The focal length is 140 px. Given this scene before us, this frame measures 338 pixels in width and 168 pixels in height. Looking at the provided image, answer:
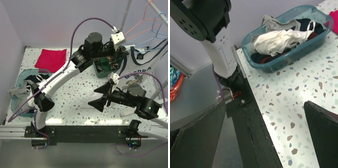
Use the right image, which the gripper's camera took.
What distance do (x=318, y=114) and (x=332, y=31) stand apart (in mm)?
605

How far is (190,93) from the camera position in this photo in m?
0.716

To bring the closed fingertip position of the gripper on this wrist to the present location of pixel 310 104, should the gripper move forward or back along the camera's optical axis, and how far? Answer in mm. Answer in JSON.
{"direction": "back", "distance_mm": 22}

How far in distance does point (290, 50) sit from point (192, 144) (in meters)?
0.488

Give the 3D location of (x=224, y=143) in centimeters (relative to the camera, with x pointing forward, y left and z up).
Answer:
(48.9, 10.3, -21.0)

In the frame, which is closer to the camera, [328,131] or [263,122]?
[328,131]

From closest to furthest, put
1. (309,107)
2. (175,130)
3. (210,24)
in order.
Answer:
(175,130)
(309,107)
(210,24)

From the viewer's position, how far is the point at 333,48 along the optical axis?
52.4cm

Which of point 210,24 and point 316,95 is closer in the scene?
point 210,24

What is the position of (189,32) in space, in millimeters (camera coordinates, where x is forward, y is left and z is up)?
(269, 120, 97)

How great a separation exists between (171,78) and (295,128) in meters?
0.658

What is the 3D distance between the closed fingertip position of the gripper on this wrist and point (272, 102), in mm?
365

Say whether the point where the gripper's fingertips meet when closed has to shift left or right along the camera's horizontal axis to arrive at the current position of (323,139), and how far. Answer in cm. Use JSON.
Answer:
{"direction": "right", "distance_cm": 4.0}

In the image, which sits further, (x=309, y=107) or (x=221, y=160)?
(x=221, y=160)

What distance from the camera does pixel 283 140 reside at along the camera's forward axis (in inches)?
16.46

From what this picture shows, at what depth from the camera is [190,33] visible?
273mm

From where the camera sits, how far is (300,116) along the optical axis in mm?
438

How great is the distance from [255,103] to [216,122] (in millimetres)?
411

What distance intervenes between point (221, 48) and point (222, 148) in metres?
0.340

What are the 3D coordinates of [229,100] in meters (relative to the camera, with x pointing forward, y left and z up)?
(0.584, 0.099, -0.071)

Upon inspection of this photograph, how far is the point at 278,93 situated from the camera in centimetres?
51.8

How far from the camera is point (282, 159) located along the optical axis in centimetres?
39.2

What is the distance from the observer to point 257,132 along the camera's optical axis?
1.521ft

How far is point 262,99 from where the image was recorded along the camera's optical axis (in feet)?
1.735

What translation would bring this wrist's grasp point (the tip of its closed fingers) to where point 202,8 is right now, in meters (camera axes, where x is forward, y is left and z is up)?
(0.092, 0.099, 0.148)

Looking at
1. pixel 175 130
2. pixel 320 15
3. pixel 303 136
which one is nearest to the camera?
pixel 175 130

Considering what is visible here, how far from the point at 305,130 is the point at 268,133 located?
12.0 cm
